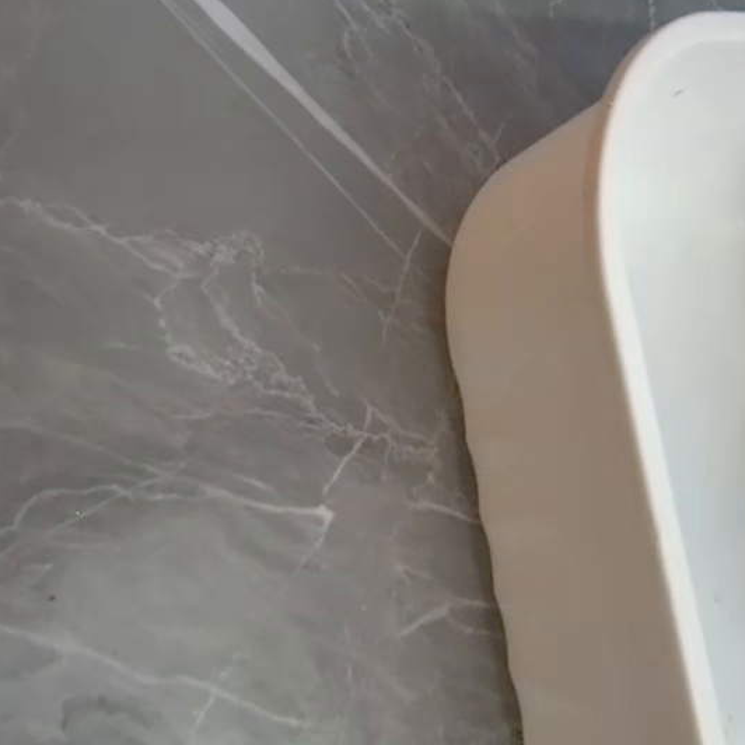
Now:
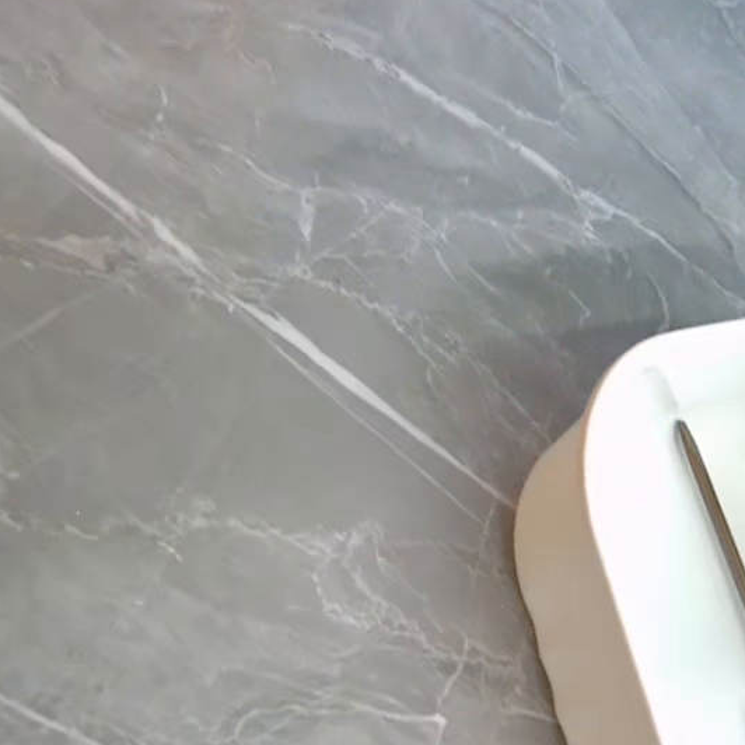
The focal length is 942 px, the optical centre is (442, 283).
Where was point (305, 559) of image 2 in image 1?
[144, 275]
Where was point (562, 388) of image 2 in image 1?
[521, 92]
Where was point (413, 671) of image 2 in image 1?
[294, 447]
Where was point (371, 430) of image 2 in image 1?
[257, 101]
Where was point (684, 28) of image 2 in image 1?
out of view
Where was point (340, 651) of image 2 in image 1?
[189, 413]
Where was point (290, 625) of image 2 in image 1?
[113, 369]
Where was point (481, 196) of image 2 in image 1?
out of view
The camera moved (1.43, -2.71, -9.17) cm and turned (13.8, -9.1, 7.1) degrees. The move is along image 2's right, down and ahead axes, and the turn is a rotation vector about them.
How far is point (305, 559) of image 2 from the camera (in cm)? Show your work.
Same point in image 1: (144, 275)
Lens distortion: small, but non-square pixels can throw off triangulation
Depth by eye ≈ 27.0 cm
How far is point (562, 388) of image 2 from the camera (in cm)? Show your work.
Same point in image 1: (521, 92)
Lens distortion: small, but non-square pixels can throw off triangulation
Depth by eye ≈ 33.5 cm
